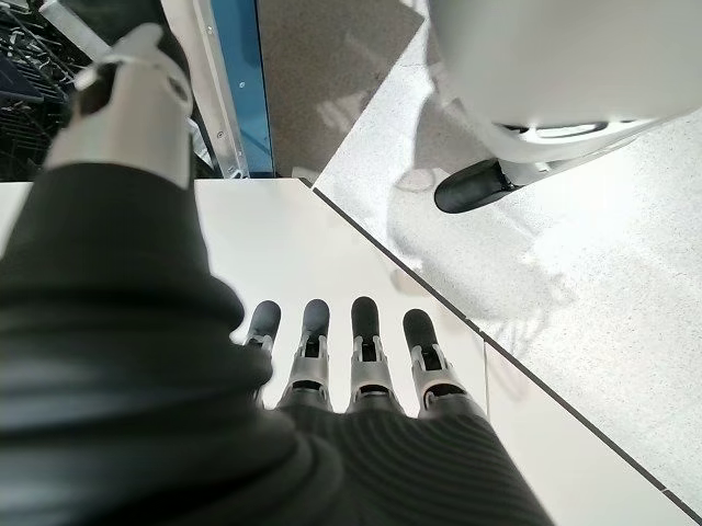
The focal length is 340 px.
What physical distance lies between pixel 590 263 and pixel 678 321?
14.1 cm

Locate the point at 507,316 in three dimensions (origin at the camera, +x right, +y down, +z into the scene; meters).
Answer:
(0.309, 0.124, 0.601)

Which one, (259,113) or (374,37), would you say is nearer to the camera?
(259,113)

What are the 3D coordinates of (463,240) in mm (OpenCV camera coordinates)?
(238, -7, 606)

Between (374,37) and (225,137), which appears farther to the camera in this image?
(374,37)

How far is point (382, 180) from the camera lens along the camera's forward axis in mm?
638

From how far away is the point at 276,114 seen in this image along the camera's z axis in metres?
0.694

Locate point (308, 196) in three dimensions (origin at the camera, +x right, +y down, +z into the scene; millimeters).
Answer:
(-31, -78, 554)

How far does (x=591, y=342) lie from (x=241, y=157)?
0.613 meters

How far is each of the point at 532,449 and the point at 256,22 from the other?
50.3 cm

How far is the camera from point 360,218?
662 mm

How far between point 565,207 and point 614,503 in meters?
0.382

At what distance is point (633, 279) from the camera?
532mm

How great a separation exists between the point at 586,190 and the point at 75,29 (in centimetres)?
84.4

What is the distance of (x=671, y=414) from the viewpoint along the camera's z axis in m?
0.546

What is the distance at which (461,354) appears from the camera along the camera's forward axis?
440 millimetres

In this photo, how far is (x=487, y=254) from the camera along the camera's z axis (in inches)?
23.47

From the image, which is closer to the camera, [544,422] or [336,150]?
[544,422]

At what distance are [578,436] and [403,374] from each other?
1.019 ft

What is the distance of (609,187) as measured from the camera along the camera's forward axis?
1.715 ft

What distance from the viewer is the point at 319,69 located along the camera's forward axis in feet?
2.132
